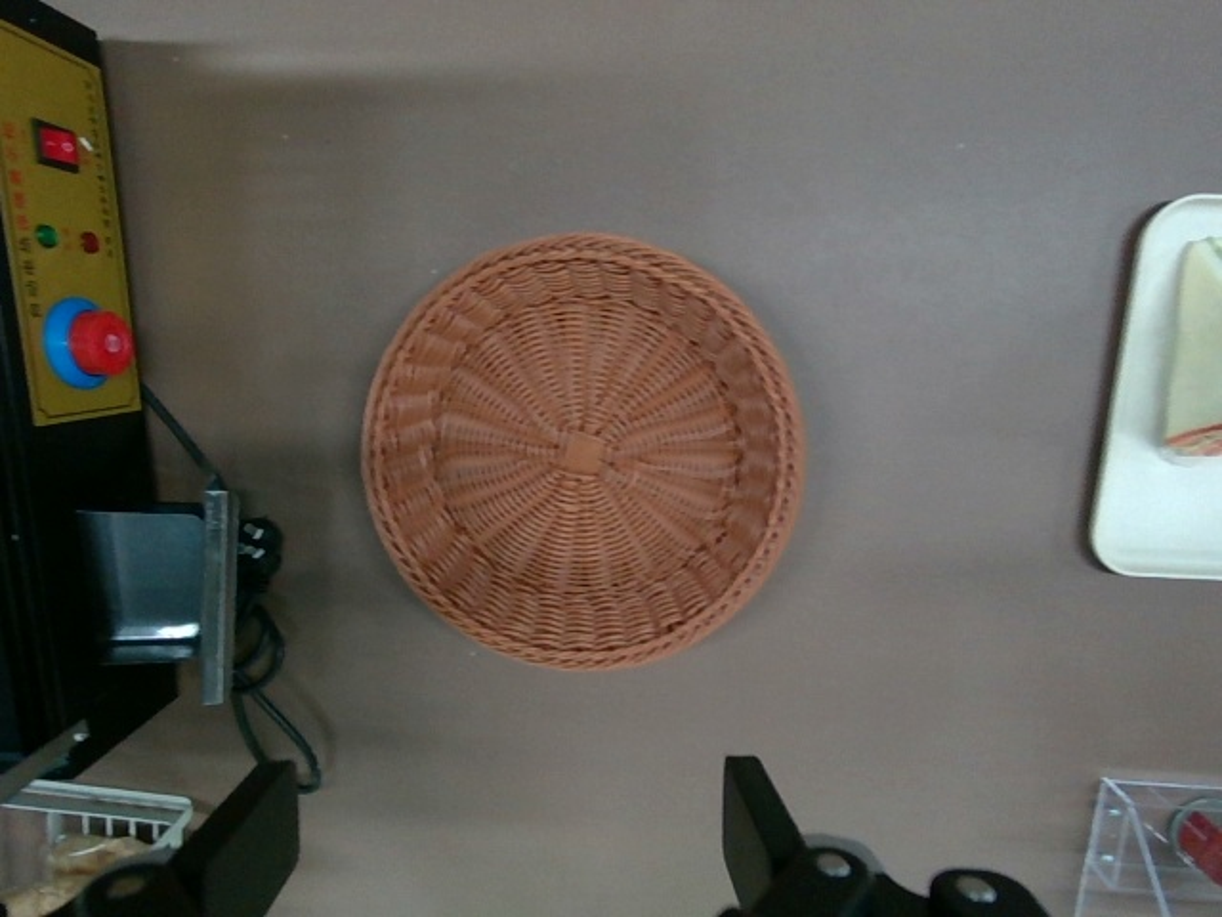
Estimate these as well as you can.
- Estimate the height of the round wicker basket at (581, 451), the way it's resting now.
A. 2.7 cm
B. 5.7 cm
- B
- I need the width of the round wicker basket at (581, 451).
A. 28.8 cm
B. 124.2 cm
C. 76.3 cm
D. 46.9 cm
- A
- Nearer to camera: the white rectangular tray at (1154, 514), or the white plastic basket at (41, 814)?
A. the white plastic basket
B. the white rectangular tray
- B
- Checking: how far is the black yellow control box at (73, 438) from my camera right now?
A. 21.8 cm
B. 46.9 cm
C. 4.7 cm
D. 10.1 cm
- B
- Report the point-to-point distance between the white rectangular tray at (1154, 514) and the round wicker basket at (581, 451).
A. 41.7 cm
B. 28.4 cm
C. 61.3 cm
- A
